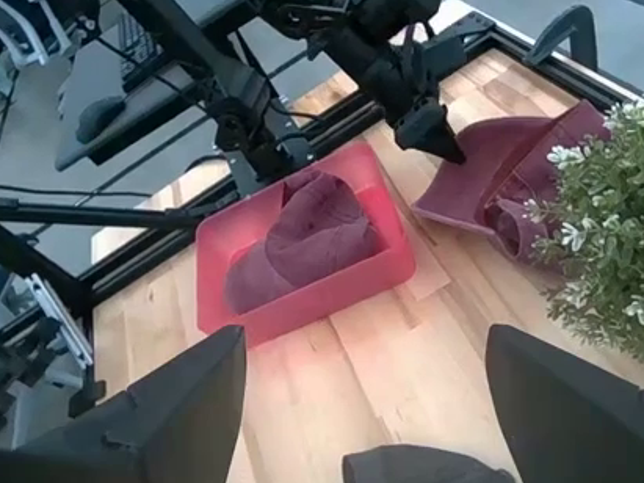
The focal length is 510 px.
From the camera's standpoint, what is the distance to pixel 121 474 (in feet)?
0.169

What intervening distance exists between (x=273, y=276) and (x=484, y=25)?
0.501 metres

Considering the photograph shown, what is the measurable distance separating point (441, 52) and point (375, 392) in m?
0.516

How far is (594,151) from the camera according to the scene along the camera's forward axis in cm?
33.0

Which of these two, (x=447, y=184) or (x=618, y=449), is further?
(x=447, y=184)

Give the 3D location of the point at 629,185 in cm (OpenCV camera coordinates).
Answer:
(19.1, -3.4, 31.5)

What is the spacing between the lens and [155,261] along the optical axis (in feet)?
2.602

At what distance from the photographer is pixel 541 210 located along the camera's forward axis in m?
0.379

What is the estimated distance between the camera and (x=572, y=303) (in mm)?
330

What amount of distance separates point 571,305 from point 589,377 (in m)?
0.289

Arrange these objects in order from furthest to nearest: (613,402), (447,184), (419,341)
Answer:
(447,184)
(419,341)
(613,402)

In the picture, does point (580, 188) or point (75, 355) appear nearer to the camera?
point (580, 188)

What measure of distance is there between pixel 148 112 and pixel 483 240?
2.467 ft

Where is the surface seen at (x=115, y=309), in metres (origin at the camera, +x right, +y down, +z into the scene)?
(-0.316, 0.105, 0.772)

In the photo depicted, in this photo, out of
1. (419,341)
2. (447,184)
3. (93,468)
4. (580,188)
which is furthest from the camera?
(447,184)

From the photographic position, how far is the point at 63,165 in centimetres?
106.2

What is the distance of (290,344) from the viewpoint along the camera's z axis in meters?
0.584

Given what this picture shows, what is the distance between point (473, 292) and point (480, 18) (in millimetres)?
473

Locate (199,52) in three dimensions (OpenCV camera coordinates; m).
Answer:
(-0.148, -0.229, 0.625)

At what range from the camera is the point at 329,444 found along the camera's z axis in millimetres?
487

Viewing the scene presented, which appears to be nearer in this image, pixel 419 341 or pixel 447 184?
pixel 419 341

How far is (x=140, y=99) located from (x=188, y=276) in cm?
50.2

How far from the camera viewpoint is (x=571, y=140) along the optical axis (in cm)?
51.3
